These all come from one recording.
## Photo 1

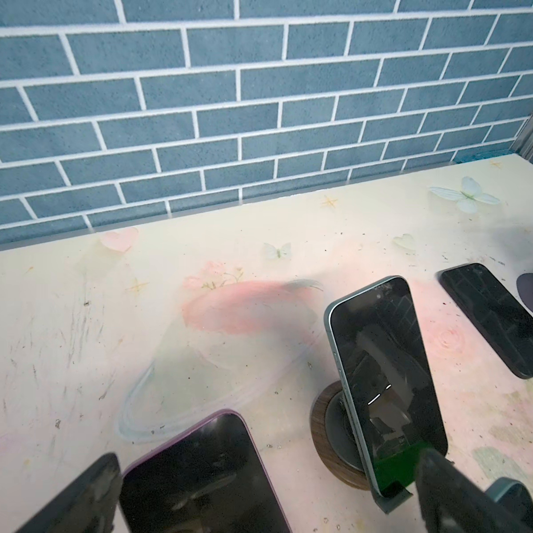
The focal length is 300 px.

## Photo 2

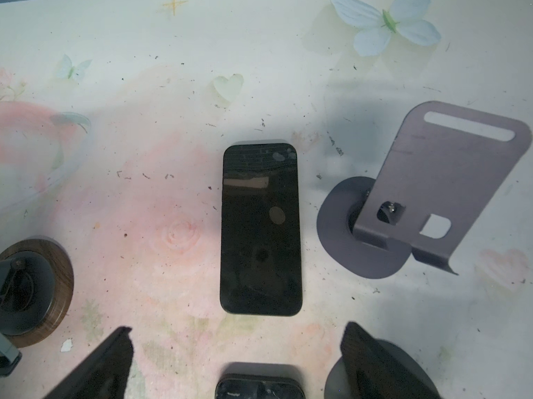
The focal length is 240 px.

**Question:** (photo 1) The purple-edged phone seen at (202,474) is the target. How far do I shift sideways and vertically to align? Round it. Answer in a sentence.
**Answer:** For a straight-on approach to the purple-edged phone seen at (202,474), shift the end effector 3 cm to the left and 6 cm down.

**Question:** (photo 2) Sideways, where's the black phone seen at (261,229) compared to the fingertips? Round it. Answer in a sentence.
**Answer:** The horizontal offset in the image from the tool tip to the black phone seen at (261,229) is 3 cm to the right.

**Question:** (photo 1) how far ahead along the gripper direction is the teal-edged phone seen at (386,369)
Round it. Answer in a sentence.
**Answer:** Depth-wise, along the approach, the teal-edged phone seen at (386,369) lies in front of the fingers by 11 cm.

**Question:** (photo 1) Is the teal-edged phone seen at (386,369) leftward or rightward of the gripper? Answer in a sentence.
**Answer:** Aligning the TCP with the teal-edged phone seen at (386,369) requires a shift to the right.

